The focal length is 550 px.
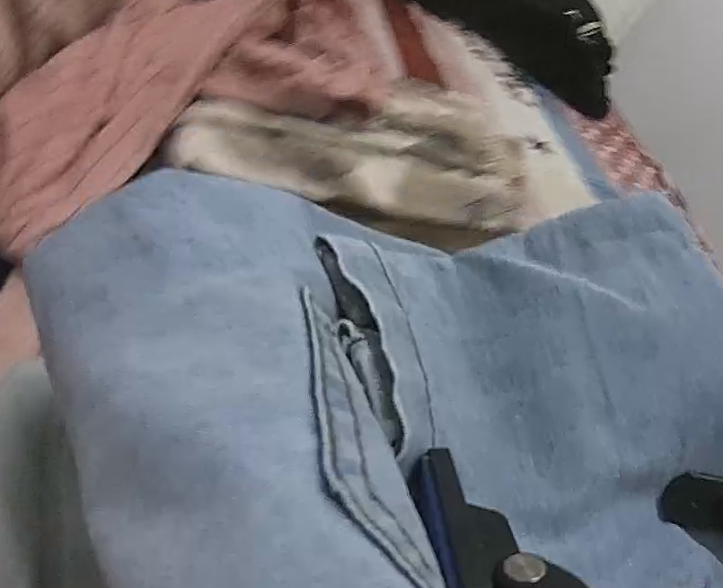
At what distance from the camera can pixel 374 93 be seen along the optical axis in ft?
1.386

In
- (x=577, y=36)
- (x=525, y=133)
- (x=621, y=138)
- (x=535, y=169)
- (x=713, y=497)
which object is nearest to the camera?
(x=713, y=497)

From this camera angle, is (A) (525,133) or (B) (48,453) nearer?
(B) (48,453)

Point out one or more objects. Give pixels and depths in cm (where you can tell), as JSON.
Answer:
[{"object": "light blue denim pants", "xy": [224, 362]}, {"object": "pink ribbed garment", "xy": [154, 93], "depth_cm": 33.6}, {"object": "black garment", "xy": [509, 2], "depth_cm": 93.0}]

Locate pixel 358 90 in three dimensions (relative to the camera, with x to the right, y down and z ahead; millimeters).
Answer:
(-2, -152, 392)

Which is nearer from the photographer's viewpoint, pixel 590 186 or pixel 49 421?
pixel 49 421

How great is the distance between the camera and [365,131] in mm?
387

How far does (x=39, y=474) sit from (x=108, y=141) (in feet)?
0.699

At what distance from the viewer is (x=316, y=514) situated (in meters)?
0.070

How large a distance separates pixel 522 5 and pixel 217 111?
0.815 metres

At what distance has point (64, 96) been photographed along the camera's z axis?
0.299 metres

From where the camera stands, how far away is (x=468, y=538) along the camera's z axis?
84 millimetres

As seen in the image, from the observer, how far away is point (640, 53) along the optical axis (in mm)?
2510

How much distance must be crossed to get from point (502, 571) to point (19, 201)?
305mm

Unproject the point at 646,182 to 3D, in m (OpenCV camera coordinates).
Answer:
(0.540, -0.216, 0.936)

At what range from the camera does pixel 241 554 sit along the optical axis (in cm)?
6.3

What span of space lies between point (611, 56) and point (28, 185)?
3.835ft

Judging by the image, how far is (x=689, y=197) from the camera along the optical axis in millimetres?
2163
